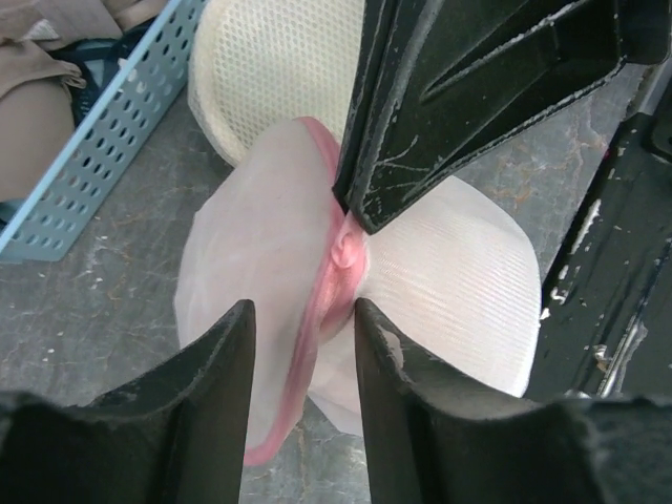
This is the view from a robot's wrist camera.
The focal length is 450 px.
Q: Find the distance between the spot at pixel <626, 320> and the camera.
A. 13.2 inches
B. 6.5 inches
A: A
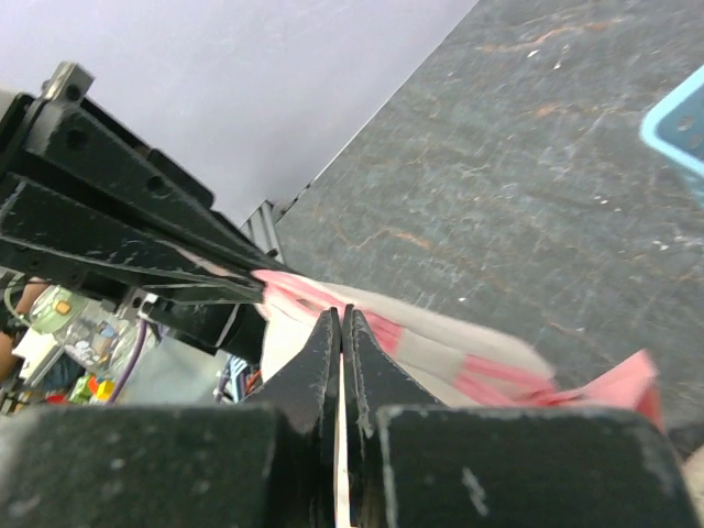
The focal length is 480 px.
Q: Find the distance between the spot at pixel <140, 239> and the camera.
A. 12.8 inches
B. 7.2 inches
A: B
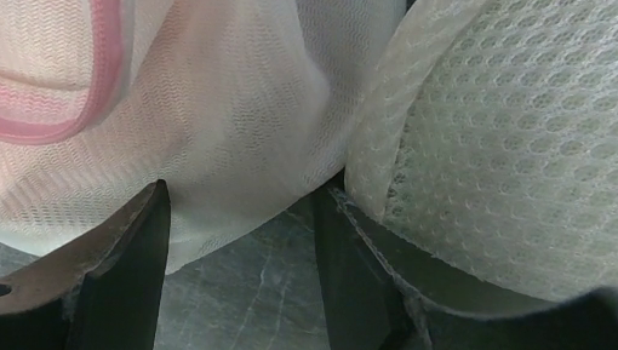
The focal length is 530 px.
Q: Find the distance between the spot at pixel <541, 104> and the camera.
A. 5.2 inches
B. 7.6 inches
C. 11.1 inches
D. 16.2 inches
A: A
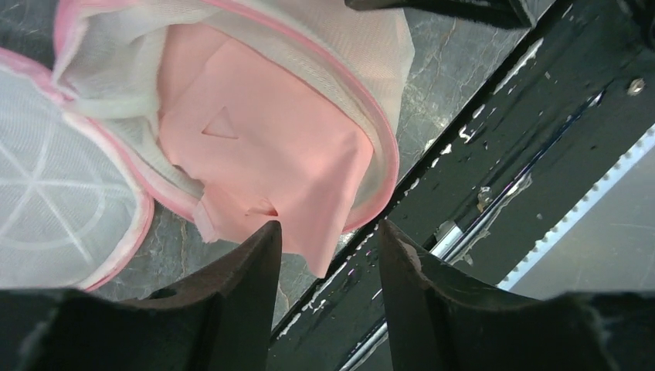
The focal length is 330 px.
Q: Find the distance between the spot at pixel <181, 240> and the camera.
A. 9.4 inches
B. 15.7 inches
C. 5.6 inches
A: A
